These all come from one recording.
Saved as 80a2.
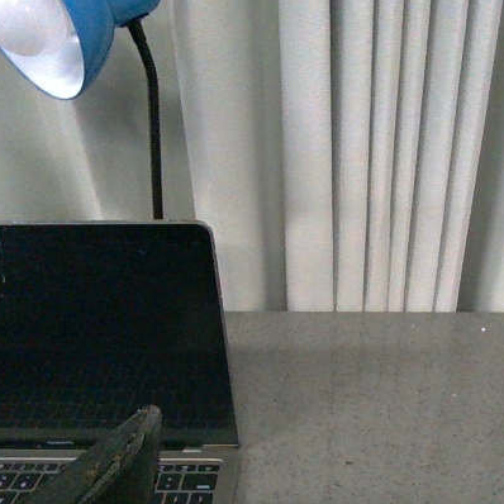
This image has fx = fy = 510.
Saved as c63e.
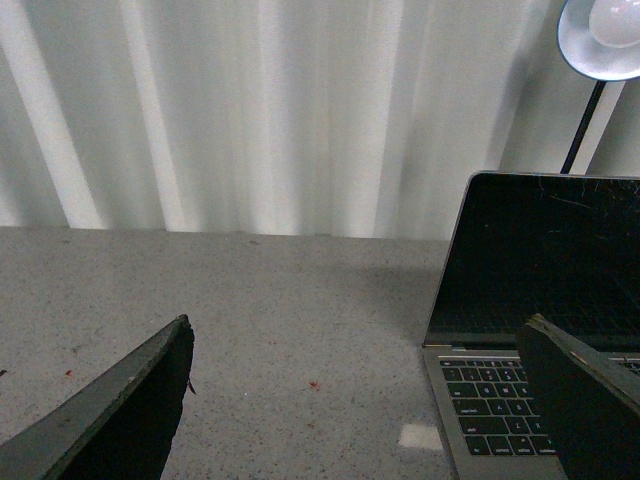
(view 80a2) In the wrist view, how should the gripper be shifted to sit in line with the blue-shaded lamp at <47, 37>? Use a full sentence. Lining the jaws up with the blue-shaded lamp at <47, 37> requires a translation of 7.9 inches left and 2.3 inches up.
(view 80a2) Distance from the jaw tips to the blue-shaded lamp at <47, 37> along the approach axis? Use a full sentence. Along the gripper's pointing direction, the blue-shaded lamp at <47, 37> lies ahead of the fingertips by 12.7 inches.
